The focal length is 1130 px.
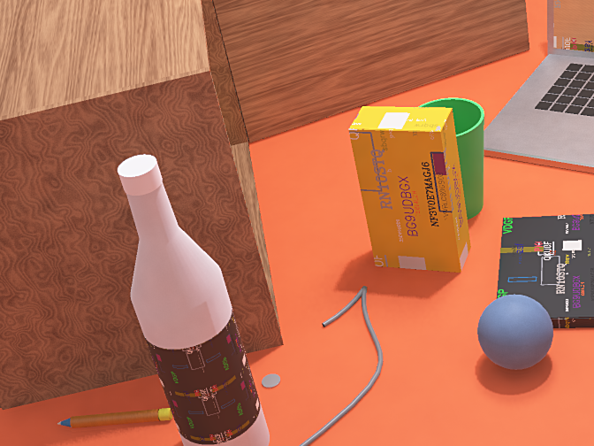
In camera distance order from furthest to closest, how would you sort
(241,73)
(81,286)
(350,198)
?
(241,73) > (350,198) > (81,286)

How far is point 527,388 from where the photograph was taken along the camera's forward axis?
1000mm

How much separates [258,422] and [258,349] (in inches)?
5.43

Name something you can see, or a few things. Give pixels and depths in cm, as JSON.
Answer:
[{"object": "box", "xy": [411, 187], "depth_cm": 110.4}, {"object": "marker", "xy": [118, 418], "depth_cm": 105.8}, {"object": "ball", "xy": [515, 332], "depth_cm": 98.1}]

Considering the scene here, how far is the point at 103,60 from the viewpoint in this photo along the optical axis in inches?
39.29

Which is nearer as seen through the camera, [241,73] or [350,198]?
[350,198]

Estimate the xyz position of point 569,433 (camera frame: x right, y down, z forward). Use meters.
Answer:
(0.228, 0.176, 0.949)

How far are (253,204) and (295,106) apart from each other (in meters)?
0.180

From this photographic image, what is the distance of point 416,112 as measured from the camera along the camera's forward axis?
1088 millimetres

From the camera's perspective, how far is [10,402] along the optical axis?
1110 millimetres

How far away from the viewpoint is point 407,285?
1149 millimetres

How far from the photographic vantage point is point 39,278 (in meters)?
1.033

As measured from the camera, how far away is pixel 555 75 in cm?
140.6

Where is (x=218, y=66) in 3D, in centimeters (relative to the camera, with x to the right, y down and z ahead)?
(-9.5, -18.9, 137.0)

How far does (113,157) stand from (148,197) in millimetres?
140

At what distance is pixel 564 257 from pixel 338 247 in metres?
0.244

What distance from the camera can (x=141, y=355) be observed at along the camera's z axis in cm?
109.8
